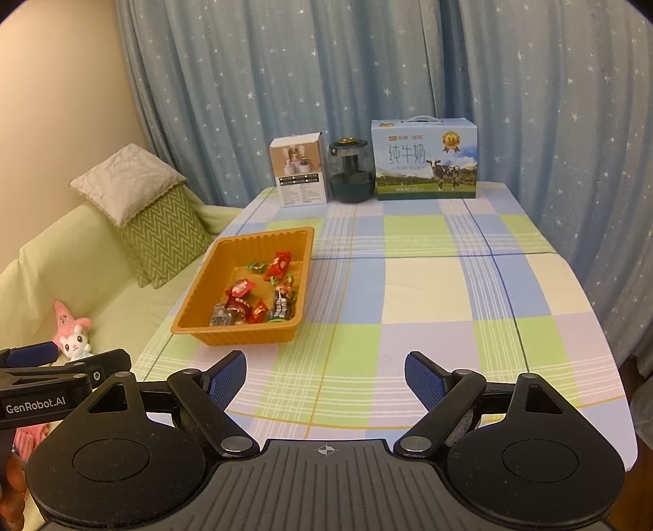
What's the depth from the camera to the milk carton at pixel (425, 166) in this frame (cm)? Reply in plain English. The z-distance from the camera to the milk carton at pixel (425, 166) is 71.9 centimeters.
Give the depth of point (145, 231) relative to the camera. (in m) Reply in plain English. From the lens, point (145, 231) is about 1.179 meters away.
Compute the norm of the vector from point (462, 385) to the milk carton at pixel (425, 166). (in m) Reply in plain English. Between point (462, 385) and the milk carton at pixel (425, 166), the distance is 0.750 meters.
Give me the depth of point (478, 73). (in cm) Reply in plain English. From where the picture was taken, point (478, 73) is about 64.4 centimeters away.
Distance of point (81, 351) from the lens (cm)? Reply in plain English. Point (81, 351) lies at roughly 92.3 centimeters from the camera.
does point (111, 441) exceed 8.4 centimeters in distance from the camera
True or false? false
